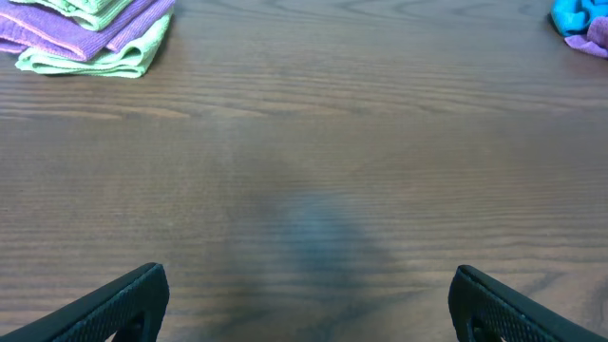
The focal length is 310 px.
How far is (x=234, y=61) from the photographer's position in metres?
0.356

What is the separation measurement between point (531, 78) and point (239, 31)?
1.269 feet

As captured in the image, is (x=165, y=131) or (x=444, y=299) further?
(x=165, y=131)

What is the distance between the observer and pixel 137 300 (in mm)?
80

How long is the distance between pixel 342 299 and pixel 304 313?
0.089ft

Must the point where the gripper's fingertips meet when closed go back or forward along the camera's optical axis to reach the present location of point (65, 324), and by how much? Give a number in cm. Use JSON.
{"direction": "back", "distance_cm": 3.7}

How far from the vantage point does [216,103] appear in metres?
0.309

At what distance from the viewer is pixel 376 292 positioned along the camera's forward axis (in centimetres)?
21.0

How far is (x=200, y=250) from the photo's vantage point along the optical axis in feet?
0.706

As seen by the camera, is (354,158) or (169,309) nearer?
(169,309)

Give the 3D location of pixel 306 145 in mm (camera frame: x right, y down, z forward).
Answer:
(0, -24, 286)

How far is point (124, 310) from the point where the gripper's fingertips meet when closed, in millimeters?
48

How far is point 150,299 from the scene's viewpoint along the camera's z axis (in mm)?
87

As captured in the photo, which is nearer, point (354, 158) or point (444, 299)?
point (444, 299)

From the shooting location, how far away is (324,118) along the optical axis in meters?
0.312

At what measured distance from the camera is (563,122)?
35.1cm

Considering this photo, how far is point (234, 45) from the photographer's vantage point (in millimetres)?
376

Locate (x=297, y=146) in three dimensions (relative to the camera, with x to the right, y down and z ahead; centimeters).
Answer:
(-0.8, -2.3, 28.5)

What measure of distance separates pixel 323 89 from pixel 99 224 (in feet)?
0.798

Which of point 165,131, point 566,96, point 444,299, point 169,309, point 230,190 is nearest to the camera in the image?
point 169,309

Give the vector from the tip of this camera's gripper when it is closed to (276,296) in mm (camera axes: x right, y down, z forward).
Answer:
(-18, 48, 106)

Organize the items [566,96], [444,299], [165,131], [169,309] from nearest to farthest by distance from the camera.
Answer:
[169,309] → [444,299] → [165,131] → [566,96]

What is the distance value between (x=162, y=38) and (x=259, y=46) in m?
0.116

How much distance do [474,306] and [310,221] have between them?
16.2 centimetres

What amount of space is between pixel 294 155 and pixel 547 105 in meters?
0.321

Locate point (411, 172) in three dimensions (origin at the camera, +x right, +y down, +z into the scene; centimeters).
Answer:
(9.6, 0.1, 28.0)

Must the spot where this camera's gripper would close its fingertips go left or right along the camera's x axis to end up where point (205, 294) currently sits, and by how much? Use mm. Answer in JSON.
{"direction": "left", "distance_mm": 64}
